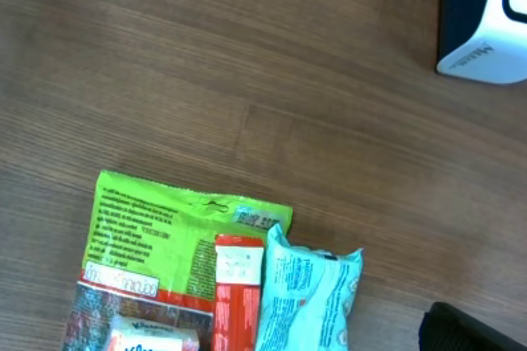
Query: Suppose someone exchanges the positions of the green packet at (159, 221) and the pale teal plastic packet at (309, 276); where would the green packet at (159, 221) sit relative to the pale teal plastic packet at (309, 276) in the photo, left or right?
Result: Right.
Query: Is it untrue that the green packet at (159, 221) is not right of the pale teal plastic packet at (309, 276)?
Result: No.
